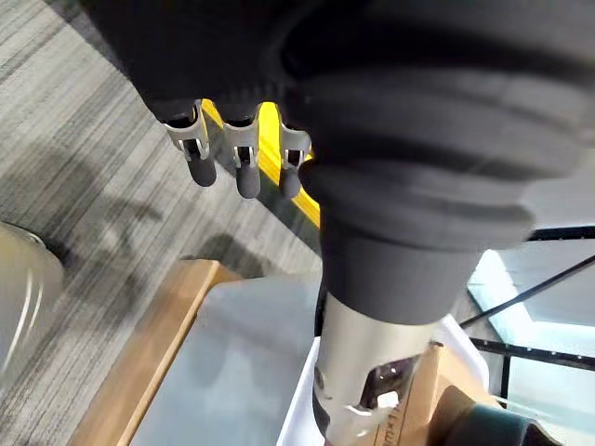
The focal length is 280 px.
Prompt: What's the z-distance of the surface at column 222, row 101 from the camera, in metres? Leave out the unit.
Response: 0.083

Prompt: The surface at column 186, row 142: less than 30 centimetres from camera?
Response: yes

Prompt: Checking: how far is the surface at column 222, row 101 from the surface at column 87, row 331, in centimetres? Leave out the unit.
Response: 59.1

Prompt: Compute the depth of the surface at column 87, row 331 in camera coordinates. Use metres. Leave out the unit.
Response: 0.502

